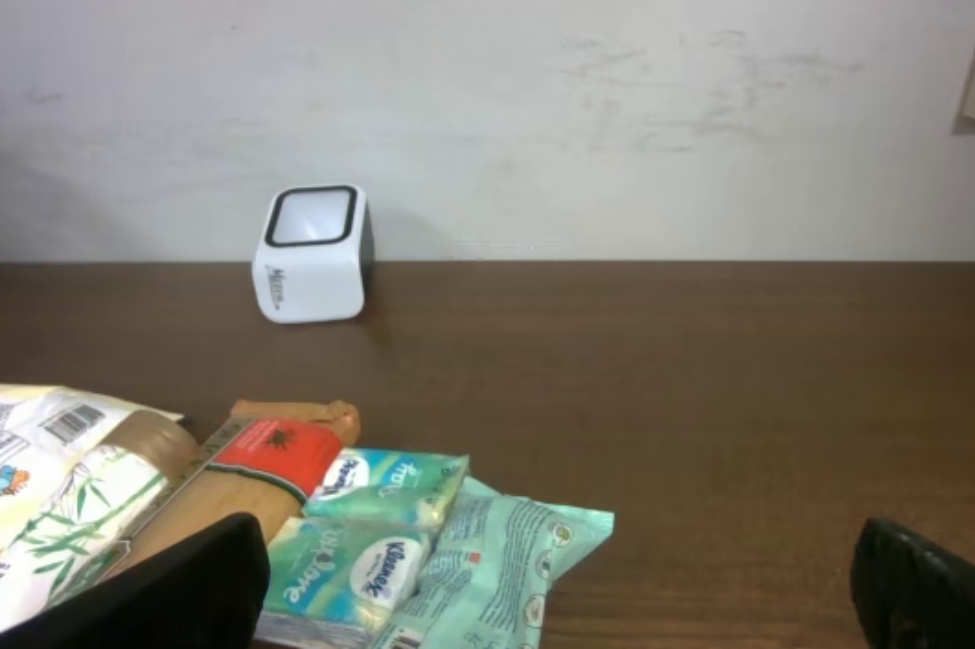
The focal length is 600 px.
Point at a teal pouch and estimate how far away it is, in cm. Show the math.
Position in the image: (387, 486)
Edge pixels: (323, 483), (455, 494)
Size in pixels = sqrt((455 - 323)^2 + (494 - 483)^2) = 132 px
True size ≈ 7.1 cm
Distance from the camera = focal length * true size / size in pixels = 600 * 7.1 / 132 = 32.3 cm
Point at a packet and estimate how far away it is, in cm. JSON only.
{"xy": [514, 541], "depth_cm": 26.8}
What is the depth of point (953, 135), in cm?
54.9
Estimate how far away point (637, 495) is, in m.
0.34
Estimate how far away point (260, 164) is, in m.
0.60
